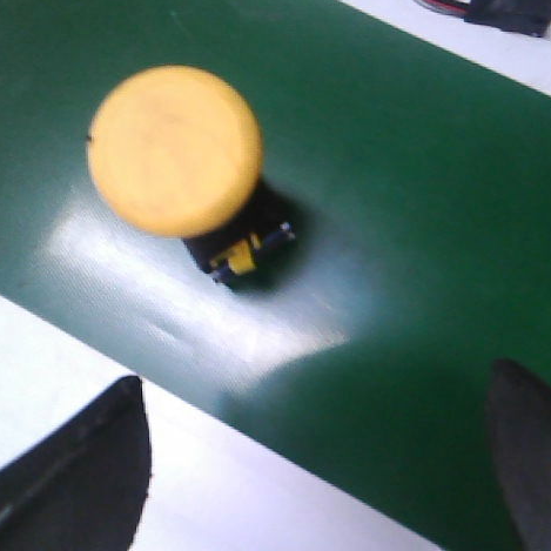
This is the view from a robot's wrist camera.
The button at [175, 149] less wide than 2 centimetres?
No
